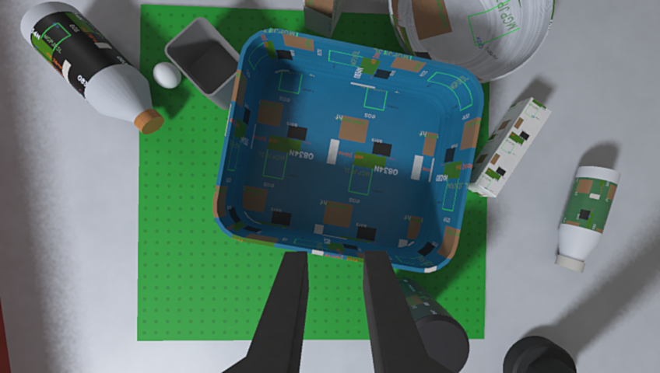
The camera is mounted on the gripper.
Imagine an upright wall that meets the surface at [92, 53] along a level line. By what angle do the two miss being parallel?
61 deg
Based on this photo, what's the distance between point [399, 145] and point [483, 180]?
0.112 m
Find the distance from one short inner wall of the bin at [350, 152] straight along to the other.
0.240 m
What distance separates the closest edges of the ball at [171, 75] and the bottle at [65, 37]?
0.008 m
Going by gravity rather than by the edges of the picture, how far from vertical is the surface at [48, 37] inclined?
81 deg
